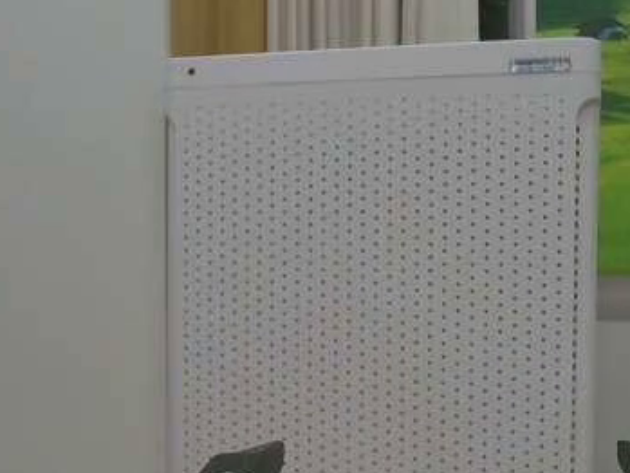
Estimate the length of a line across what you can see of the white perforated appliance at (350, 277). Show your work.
Physical span ≈ 53.6 cm
Edge pixels: (170, 277), (594, 277)
Apparent span = 594 - 170 = 424 px
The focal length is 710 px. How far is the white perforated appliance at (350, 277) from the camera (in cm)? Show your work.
Depth = focal length * physical span / apparent span = 710 * 53.6 / 424 = 89.8 cm
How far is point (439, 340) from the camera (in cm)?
86.2
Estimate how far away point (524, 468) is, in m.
0.850
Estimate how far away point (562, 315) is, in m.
0.835
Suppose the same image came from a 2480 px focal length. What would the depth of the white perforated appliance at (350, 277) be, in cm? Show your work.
Depth = focal length * physical span / apparent span = 2480 * 53.6 / 424 = 313.5 cm
